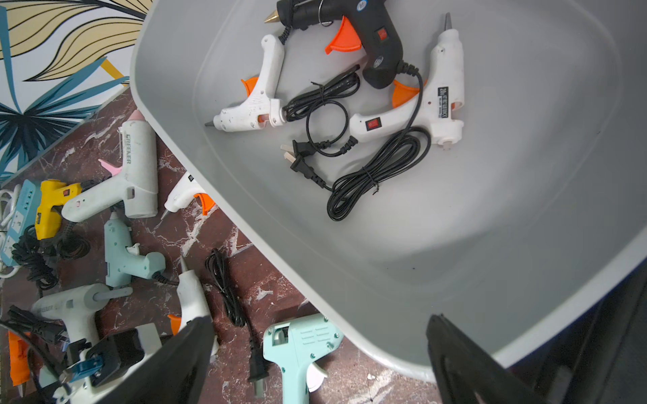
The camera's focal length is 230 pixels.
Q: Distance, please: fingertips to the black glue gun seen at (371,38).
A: I'd put it at 25.0 cm.
